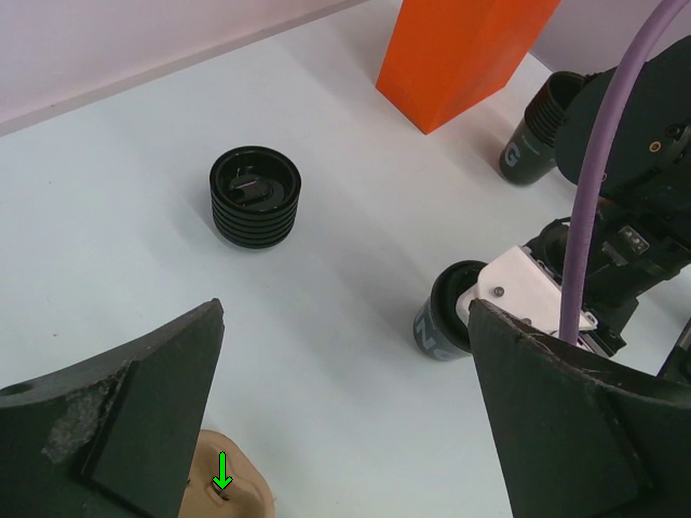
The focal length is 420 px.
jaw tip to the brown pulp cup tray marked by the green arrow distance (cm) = 26.3
